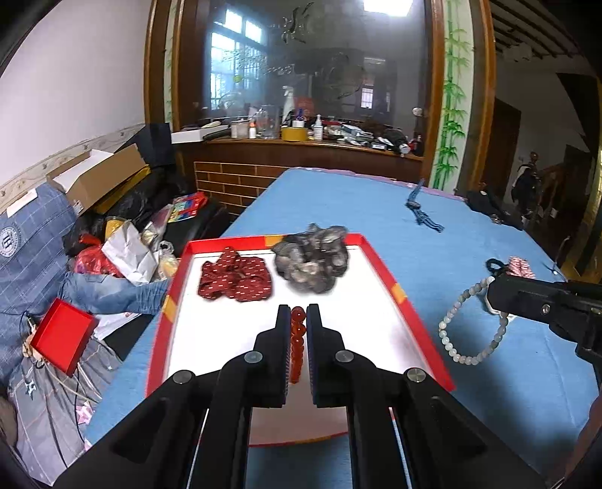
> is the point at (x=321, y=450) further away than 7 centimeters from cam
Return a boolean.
True
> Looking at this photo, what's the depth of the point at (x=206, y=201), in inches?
That's 39.0 inches.
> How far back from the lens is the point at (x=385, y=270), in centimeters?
Somewhere near 28.7 centimeters.
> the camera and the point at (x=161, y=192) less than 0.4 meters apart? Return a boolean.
False
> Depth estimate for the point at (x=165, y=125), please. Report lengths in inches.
Roughly 39.5 inches from the viewpoint.
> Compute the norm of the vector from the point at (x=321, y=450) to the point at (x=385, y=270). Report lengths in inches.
Looks like 8.9 inches.
